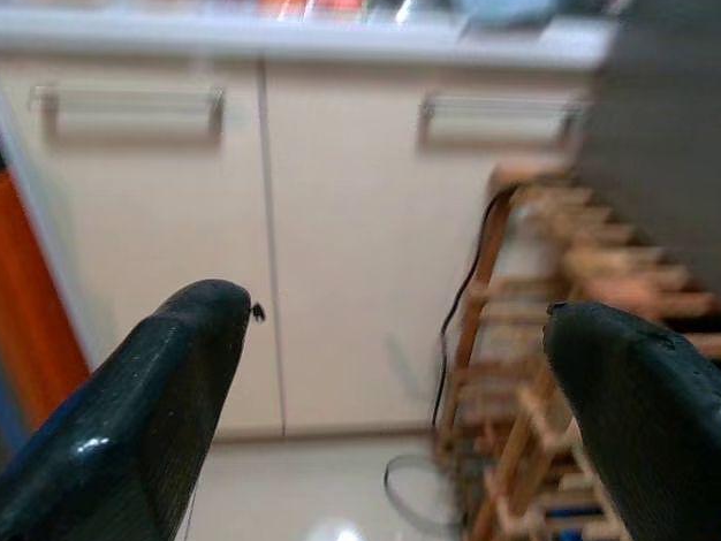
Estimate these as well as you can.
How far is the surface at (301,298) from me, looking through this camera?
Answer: about 700 millimetres
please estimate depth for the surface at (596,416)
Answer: about 85 millimetres
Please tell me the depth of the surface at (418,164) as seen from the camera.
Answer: about 594 millimetres
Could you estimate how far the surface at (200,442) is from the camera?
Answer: about 78 millimetres
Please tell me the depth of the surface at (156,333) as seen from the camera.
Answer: about 70 millimetres
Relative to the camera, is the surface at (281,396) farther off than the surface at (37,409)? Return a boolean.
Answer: true
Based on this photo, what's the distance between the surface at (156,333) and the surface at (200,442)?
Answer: about 21 millimetres
